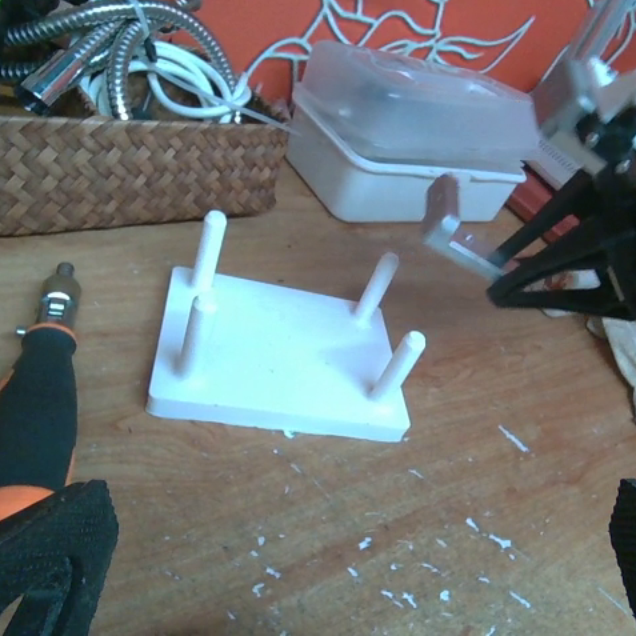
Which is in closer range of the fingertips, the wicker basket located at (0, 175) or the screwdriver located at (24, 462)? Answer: The screwdriver
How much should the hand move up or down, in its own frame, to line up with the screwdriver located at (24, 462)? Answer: 7.0 cm down
